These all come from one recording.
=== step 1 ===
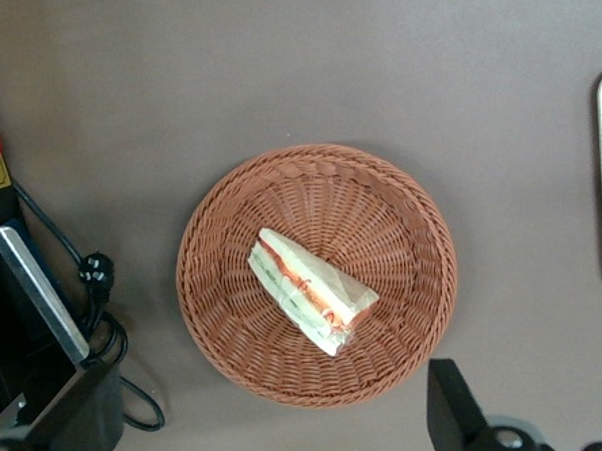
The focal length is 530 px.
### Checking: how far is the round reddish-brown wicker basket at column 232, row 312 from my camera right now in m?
approx. 0.611 m

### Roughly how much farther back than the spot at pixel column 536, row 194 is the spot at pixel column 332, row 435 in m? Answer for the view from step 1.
approx. 0.094 m

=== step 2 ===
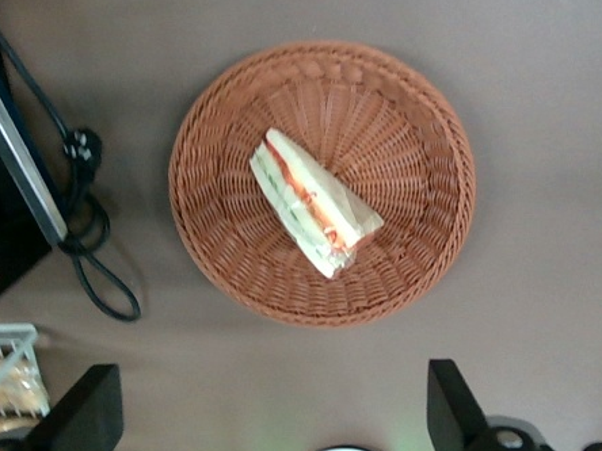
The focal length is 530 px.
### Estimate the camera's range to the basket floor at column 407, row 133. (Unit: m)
approx. 0.512 m

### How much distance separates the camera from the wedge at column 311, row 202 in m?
approx. 0.467 m

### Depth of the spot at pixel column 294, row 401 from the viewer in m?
approx. 0.679 m

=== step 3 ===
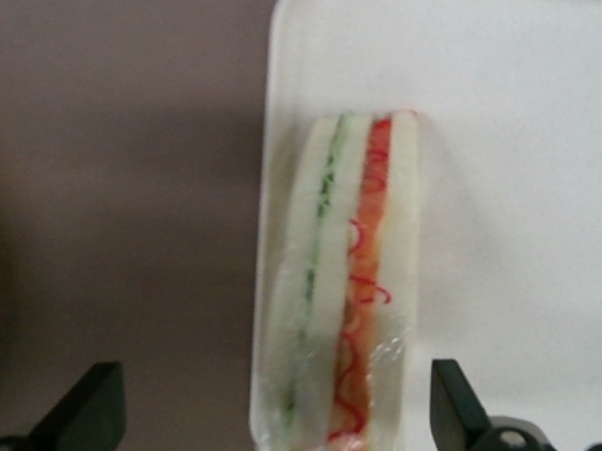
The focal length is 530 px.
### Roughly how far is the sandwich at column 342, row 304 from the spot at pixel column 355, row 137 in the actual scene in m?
approx. 0.080 m

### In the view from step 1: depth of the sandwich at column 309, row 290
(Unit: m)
approx. 0.514 m

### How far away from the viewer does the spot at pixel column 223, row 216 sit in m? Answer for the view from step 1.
approx. 0.564 m

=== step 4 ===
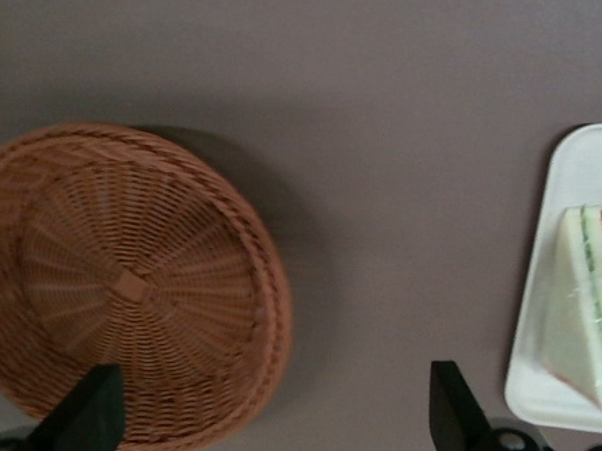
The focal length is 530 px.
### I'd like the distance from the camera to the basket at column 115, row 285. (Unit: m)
approx. 0.475 m

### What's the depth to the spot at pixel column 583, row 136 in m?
approx. 0.374 m

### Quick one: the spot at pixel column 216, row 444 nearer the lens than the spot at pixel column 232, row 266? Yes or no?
no

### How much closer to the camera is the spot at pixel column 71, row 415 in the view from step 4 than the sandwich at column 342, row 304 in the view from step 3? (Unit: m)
0.073 m

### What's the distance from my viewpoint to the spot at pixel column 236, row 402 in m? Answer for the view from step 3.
approx. 0.307 m

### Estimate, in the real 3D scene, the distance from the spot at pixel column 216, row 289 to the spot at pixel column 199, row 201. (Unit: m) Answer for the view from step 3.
approx. 0.049 m

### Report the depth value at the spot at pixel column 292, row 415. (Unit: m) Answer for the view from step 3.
approx. 0.180 m

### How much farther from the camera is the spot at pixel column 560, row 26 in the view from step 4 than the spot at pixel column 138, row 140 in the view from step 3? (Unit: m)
0.082 m

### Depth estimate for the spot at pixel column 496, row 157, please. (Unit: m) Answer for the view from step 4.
approx. 0.394 m

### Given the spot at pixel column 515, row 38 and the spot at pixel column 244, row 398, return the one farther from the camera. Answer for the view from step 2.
the spot at pixel column 244, row 398

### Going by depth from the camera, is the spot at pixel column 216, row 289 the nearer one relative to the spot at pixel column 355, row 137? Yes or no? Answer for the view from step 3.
no

